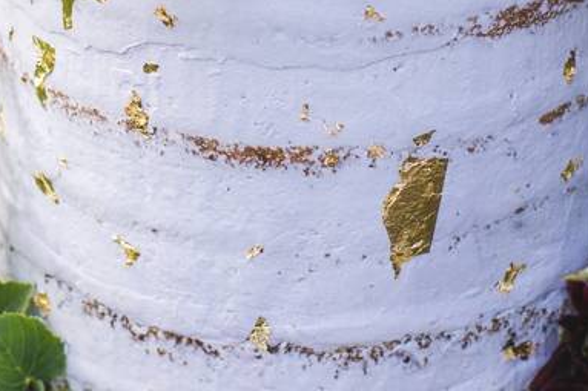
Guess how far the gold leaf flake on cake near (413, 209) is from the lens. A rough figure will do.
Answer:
Around 24 inches.
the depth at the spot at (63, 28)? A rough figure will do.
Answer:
Maybe 24 inches.
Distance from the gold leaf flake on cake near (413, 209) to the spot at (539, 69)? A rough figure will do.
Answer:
About 2 inches apart.
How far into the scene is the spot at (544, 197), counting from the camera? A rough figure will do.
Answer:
Approximately 25 inches.
